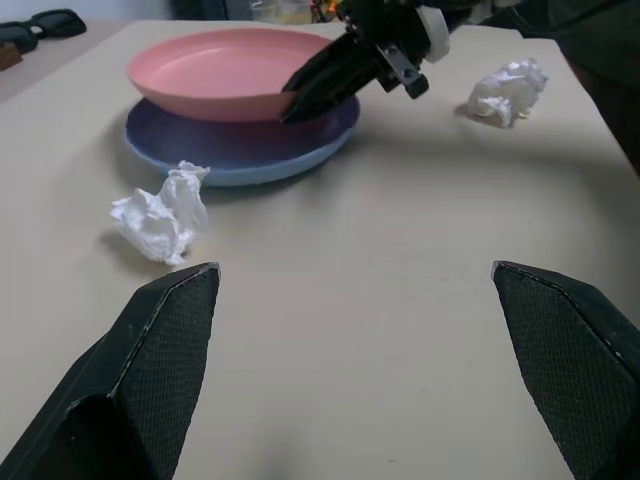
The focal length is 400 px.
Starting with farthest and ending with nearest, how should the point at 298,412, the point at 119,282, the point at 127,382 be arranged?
the point at 119,282, the point at 298,412, the point at 127,382

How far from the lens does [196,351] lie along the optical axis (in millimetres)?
84

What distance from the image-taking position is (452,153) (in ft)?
1.025

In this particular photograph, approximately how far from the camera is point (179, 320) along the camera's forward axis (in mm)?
76

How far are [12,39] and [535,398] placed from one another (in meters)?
0.754

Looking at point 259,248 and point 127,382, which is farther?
point 259,248

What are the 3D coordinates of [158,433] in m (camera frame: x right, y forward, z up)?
(-0.028, 0.065, -0.032)

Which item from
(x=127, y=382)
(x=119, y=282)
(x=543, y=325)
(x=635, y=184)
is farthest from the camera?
(x=635, y=184)

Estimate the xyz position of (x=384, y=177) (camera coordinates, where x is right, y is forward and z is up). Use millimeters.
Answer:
(46, 290, 48)

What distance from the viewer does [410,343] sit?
191mm

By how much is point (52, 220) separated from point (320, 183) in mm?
195

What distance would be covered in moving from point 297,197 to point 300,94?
72mm

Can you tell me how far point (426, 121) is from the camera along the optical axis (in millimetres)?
352

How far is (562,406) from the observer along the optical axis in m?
0.073

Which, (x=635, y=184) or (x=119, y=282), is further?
(x=635, y=184)

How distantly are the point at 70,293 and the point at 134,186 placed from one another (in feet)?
0.338

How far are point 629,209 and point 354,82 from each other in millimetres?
203

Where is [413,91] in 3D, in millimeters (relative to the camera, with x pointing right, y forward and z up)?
(60, 258, 100)

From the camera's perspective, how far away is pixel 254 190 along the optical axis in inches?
11.32

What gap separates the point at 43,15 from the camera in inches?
23.89

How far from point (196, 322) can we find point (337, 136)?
24.3 cm

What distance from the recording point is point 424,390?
17.4cm

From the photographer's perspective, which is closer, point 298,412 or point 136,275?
point 298,412
